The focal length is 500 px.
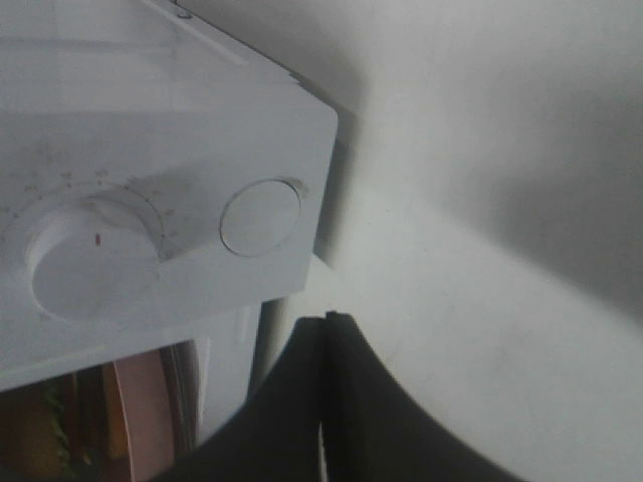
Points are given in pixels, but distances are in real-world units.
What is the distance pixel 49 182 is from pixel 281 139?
79mm

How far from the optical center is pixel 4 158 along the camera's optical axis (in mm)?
142

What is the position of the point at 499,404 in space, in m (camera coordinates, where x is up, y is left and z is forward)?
(-0.063, -0.061, 0.174)

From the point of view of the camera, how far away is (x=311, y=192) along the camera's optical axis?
0.694 feet

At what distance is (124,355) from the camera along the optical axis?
20.3 centimetres

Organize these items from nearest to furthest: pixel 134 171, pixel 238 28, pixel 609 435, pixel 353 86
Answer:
1. pixel 609 435
2. pixel 134 171
3. pixel 353 86
4. pixel 238 28

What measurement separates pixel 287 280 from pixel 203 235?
0.055 metres

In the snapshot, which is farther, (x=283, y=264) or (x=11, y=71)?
(x=283, y=264)

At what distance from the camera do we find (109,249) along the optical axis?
0.155 m

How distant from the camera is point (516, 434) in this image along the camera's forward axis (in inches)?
6.66

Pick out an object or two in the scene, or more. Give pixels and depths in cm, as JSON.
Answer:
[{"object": "dial", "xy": [95, 266], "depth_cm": 15.5}, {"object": "round button", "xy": [259, 216], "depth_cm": 20.2}]

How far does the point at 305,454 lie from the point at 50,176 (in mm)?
124

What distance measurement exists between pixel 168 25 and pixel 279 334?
0.193 meters

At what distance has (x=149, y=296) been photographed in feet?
0.634

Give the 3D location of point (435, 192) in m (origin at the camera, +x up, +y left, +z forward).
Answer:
(0.011, -0.042, 0.184)

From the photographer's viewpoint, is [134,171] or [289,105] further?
[289,105]

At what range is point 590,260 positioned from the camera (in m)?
0.140

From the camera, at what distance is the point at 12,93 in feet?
0.491
